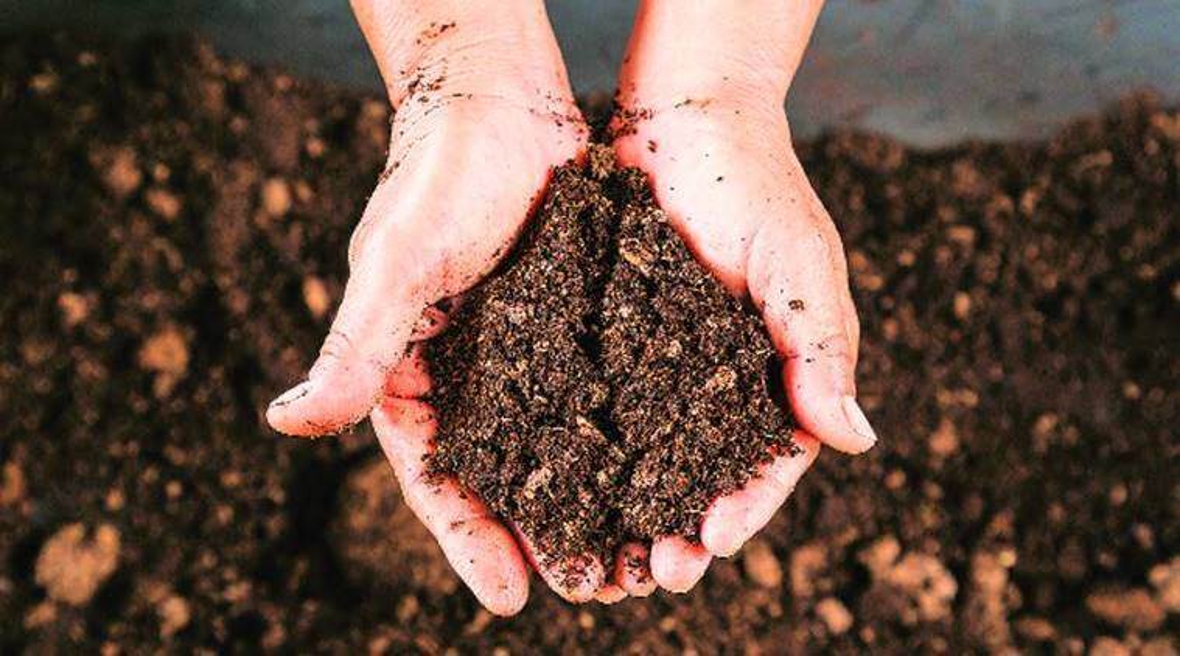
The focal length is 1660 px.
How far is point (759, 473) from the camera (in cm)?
59.3
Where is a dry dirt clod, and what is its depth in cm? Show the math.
Pixel: (76, 561)
Endpoints: (45, 591), (117, 529)
Size in pixels = √((117 - 45)² + (591 - 529)²) = 95 px
True size ≈ 4.2 cm
Depth = focal length · true size / size in pixels = 1660 · 4.2 / 95 = 73.4 cm
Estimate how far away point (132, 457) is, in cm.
75.0
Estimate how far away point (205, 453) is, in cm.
75.8
